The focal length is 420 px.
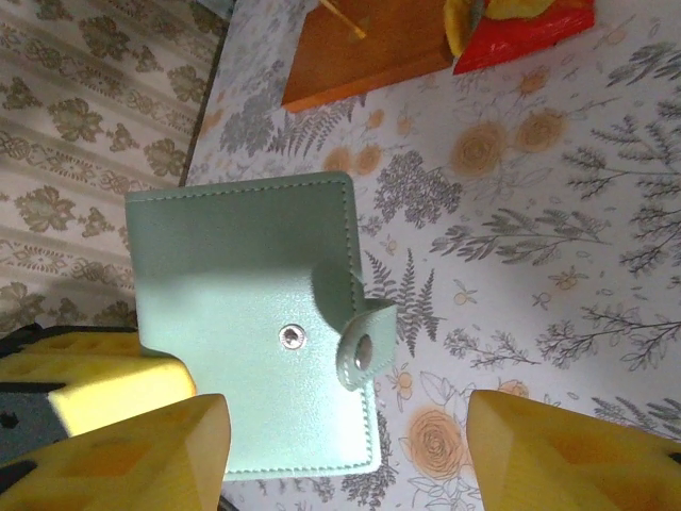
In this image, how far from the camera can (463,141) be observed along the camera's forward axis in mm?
299

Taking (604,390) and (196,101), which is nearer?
(604,390)

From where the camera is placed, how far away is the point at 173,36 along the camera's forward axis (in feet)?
2.346

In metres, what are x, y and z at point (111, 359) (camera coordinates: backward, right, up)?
(-0.141, -0.080, -0.036)

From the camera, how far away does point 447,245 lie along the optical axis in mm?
285

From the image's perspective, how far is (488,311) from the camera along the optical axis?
0.252 meters

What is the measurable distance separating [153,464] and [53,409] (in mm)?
81

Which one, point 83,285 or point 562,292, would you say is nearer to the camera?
point 562,292

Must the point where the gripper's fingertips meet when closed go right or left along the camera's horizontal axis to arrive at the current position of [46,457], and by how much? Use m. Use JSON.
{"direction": "left", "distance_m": 0.048}

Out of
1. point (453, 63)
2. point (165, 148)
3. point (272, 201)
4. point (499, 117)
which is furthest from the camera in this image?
point (165, 148)

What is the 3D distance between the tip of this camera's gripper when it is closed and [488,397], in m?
0.031

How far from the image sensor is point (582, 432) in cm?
7.1

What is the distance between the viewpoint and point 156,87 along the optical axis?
697 millimetres

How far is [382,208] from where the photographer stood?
337 mm

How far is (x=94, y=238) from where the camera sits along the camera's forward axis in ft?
2.075

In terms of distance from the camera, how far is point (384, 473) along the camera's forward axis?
273 millimetres

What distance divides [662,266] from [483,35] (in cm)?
17.9

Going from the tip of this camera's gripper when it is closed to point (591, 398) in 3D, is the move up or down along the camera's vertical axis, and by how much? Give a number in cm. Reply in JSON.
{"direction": "down", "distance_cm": 3.5}

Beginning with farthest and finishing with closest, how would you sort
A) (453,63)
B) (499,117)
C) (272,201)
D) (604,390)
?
(453,63) → (499,117) → (604,390) → (272,201)

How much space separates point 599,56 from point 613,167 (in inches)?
2.90

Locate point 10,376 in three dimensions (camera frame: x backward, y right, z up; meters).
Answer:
(-0.132, -0.107, -0.039)

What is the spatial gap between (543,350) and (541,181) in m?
0.100

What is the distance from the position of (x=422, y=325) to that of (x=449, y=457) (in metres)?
0.082

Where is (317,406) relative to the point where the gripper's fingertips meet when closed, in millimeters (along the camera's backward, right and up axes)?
(-46, -10, -15)

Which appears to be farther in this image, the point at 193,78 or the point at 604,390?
the point at 193,78

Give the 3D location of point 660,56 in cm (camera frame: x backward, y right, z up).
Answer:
(-22.2, 17.1, 10.7)

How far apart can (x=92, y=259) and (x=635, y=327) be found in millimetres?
681
